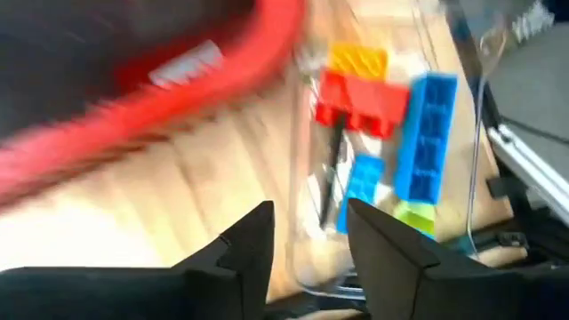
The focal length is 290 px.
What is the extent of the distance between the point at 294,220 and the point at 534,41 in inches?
13.52

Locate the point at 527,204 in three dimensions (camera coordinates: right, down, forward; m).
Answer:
(0.282, 0.048, 0.333)

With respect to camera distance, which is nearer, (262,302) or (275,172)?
(262,302)

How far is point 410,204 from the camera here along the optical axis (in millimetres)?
310

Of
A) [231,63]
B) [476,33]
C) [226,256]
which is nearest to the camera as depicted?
[226,256]

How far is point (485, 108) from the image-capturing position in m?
0.33

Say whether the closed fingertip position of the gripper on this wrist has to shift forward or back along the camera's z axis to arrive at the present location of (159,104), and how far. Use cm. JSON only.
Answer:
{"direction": "forward", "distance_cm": 3.8}

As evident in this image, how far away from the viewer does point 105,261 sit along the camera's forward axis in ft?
1.24

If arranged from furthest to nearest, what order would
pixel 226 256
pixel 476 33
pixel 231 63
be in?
pixel 476 33
pixel 231 63
pixel 226 256

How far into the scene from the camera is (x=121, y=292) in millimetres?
34

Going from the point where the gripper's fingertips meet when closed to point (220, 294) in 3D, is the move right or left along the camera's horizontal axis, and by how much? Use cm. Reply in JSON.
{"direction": "left", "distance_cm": 2.0}

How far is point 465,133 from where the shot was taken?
13.28 inches

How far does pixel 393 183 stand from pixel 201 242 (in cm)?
25.0

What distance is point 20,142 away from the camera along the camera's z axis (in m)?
0.15

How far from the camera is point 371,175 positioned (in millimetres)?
336

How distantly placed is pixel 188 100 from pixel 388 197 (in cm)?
27.7

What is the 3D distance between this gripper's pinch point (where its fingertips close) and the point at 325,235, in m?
0.26

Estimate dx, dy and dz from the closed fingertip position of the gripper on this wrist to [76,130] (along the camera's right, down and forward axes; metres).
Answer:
(-0.121, -0.036, 0.041)

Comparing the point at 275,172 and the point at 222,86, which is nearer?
the point at 222,86

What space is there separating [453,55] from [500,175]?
152mm

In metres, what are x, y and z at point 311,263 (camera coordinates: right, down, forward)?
(0.031, 0.127, 0.363)

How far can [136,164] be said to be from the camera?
14.20 inches

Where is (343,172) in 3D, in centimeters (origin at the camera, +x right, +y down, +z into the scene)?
(6.9, 1.1, 34.9)

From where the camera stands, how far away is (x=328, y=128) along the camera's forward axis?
1.130ft

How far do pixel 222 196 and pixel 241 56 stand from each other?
0.24 m

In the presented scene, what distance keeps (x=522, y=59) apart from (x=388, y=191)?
0.21 meters
